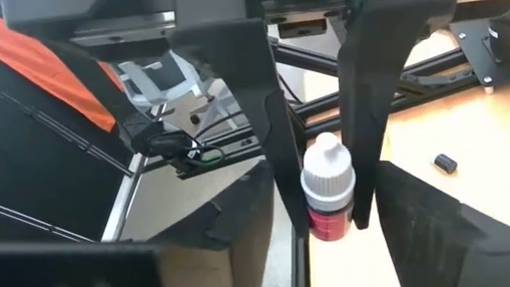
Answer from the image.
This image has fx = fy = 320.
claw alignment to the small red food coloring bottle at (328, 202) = Right by 0.1 cm, down by 0.9 cm
